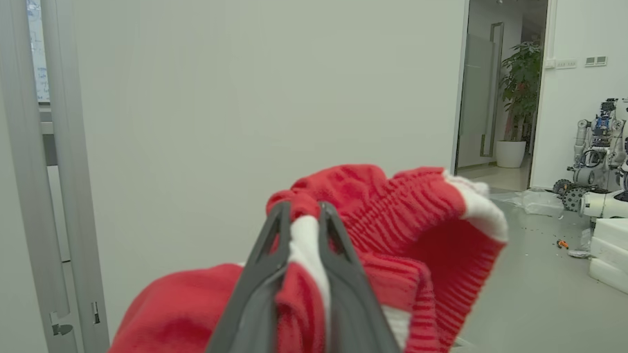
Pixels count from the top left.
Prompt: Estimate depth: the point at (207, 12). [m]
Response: Approximately 0.533 metres.

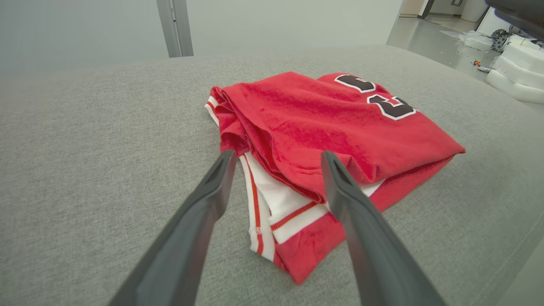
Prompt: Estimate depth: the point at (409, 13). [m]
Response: Approximately 3.604 metres.

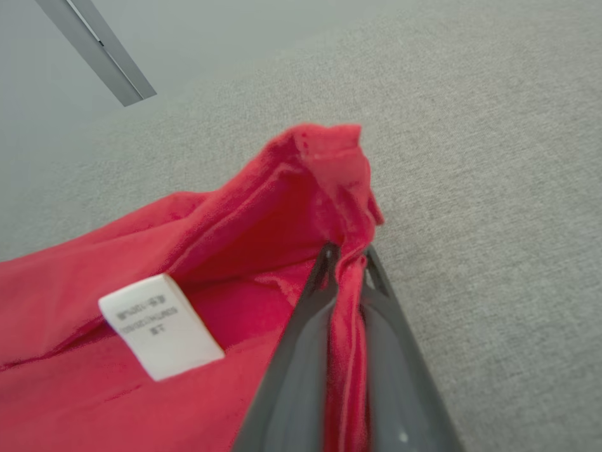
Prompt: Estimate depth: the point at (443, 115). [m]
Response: Approximately 0.165 metres.

